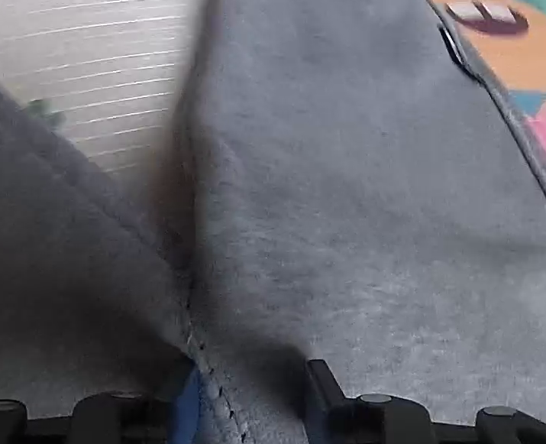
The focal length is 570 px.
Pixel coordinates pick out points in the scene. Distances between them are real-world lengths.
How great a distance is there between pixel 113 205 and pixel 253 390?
0.243ft

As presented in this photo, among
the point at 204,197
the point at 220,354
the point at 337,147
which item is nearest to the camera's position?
the point at 220,354

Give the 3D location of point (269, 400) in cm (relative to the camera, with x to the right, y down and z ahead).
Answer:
(-0.1, 4.5, 13.8)

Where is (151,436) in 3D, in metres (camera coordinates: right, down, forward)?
(-0.021, 0.038, 0.093)

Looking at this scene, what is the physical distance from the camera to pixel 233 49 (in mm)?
240

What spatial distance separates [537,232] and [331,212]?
7.8 cm

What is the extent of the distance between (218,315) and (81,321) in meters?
0.039

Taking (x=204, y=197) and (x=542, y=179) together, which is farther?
(x=542, y=179)

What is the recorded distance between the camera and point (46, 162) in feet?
0.578

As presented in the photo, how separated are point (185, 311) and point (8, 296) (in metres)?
0.052

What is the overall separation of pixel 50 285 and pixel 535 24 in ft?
1.083

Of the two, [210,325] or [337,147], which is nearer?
[210,325]

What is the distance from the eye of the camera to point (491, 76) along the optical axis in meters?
0.265

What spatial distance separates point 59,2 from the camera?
277mm

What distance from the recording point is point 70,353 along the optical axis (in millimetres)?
144

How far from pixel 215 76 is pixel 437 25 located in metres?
0.124

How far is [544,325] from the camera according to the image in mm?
166

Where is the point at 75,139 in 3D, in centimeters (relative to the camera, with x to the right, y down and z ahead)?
(-8.3, -3.5, 22.8)

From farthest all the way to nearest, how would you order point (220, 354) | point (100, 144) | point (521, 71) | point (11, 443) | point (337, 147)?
point (521, 71) → point (100, 144) → point (337, 147) → point (220, 354) → point (11, 443)

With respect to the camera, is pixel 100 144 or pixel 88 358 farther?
pixel 100 144

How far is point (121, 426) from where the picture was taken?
0.291 ft

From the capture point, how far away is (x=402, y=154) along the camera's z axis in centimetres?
20.0

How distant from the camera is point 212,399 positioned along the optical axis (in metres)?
0.136
